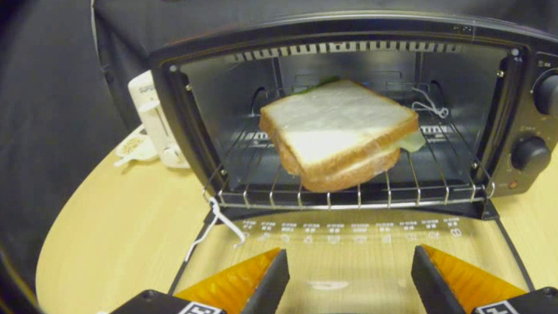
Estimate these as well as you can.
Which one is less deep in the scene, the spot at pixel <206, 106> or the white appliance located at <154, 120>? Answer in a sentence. For the spot at pixel <206, 106> versus the white appliance located at <154, 120>, closer to the camera is the spot at pixel <206, 106>.
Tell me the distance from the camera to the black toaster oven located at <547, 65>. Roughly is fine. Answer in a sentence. Relative to the camera, the black toaster oven located at <547, 65> sits at a depth of 79 millimetres.
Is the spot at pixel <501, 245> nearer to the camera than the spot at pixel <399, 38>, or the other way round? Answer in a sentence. Out of the spot at pixel <399, 38> and the spot at pixel <501, 245>, closest to the camera is the spot at pixel <399, 38>.
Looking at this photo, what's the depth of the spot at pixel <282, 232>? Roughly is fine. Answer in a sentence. Relative to the camera, the spot at pixel <282, 232> sits at a depth of 236 millimetres.
